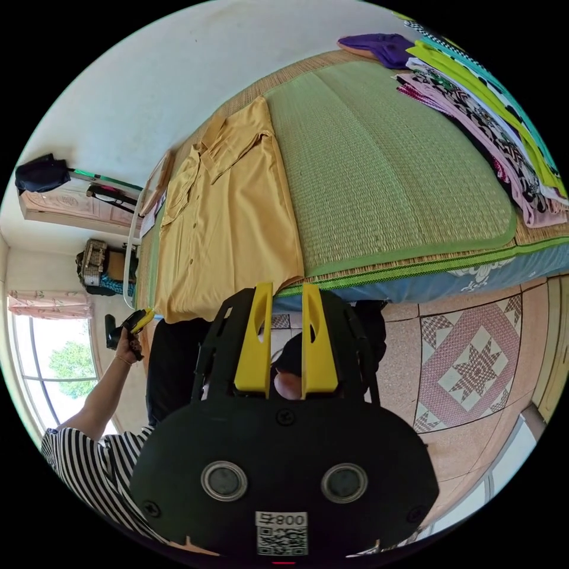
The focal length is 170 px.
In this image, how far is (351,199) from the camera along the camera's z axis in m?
0.202

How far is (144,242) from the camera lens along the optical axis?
2.452 feet

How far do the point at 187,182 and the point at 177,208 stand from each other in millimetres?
108

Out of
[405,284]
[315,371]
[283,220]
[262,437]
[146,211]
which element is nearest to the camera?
[262,437]

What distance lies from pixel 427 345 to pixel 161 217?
4.300ft

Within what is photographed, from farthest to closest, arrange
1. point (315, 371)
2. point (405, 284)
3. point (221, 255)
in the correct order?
1. point (221, 255)
2. point (405, 284)
3. point (315, 371)

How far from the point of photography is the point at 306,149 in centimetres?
24.5

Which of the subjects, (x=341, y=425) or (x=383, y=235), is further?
(x=383, y=235)

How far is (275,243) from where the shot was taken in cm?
25.3

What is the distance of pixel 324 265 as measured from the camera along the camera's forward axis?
0.215 metres

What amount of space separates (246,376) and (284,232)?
22.3 cm

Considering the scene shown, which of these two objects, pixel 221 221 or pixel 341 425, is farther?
pixel 221 221

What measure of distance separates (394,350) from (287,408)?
73.7 cm

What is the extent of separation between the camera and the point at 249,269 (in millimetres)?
282

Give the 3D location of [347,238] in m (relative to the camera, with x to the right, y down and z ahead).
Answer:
(0.079, -0.065, 0.201)

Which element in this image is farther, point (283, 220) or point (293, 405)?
point (283, 220)

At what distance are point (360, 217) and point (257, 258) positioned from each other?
0.172 meters

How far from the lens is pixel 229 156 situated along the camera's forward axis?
0.354m

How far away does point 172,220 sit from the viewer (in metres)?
0.507

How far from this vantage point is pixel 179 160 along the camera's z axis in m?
0.607

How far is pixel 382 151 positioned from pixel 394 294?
216 millimetres

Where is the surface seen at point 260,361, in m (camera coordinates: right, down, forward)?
(-0.011, 0.031, 0.067)

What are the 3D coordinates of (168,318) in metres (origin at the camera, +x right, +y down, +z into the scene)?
(-0.375, 0.094, 0.446)
